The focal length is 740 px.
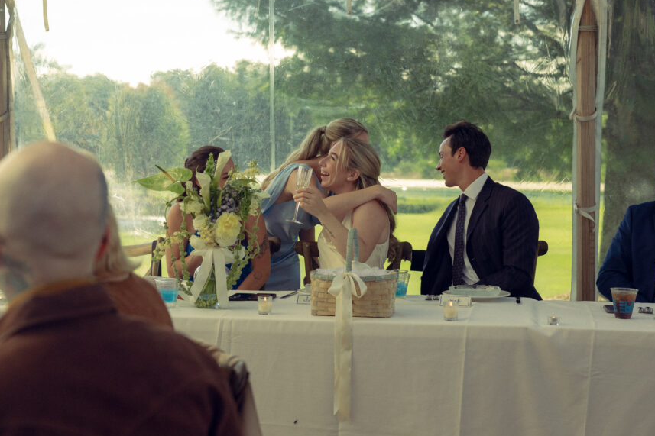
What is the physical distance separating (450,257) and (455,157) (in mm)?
460

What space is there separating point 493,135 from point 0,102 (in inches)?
119

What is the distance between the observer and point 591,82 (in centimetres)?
401

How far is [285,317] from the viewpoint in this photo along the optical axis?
8.14ft

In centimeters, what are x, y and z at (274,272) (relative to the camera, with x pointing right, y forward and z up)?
(-27, 378, -28)

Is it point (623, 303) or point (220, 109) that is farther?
point (220, 109)

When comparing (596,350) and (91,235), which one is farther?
(596,350)

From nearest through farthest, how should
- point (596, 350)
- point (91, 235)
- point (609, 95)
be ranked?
1. point (91, 235)
2. point (596, 350)
3. point (609, 95)

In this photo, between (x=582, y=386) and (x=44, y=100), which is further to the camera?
(x=44, y=100)

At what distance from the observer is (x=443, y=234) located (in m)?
3.41

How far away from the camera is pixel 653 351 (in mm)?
2237

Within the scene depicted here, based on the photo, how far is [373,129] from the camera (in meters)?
4.39

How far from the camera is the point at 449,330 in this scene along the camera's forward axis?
7.66 ft

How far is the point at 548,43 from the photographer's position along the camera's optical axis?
416 centimetres

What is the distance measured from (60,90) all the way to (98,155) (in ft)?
1.54

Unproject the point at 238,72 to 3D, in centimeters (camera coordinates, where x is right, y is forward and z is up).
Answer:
(-53, 442, 87)

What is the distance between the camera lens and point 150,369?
908 mm

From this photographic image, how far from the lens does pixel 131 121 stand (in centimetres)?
459

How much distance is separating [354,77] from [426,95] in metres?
0.44

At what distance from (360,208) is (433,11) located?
5.24 ft

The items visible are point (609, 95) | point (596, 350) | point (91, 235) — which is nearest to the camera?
point (91, 235)

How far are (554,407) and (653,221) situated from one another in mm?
1273

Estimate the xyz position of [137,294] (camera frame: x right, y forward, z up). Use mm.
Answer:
(-343, 1350, -138)
